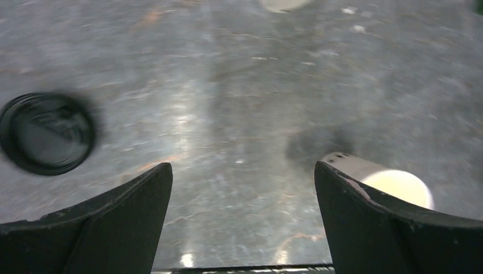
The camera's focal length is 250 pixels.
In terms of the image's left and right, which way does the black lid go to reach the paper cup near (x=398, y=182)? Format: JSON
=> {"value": "right"}
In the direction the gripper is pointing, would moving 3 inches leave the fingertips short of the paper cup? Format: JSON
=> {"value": false}
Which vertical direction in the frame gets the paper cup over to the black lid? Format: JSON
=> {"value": "up"}
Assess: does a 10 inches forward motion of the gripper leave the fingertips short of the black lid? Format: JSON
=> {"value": false}
